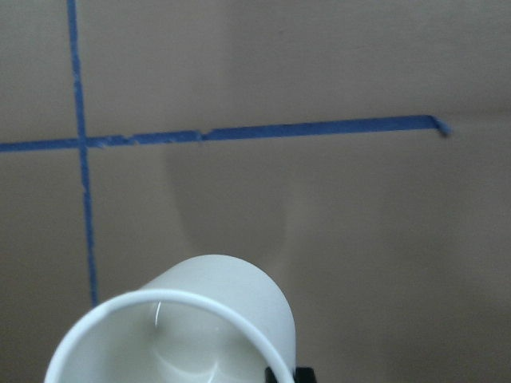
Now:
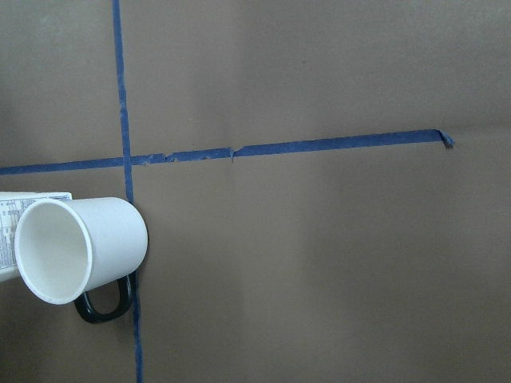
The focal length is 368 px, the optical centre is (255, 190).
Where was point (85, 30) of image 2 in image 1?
out of view
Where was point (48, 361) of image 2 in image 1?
out of view
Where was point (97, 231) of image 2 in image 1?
out of view
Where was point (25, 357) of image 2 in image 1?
out of view
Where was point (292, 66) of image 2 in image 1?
[165, 41]
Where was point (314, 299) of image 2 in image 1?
hidden
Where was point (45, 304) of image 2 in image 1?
out of view
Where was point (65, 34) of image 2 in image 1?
out of view
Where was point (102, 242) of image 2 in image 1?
out of view
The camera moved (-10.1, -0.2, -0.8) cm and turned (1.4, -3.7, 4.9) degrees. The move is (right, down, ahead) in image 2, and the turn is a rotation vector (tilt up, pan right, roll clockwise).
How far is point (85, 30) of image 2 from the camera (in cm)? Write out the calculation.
In image 1: out of view, so can't triangulate
Estimated depth ≈ 41.3 cm
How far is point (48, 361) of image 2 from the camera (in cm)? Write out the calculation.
In image 1: out of view, so can't triangulate
Estimated depth ≈ 45.9 cm
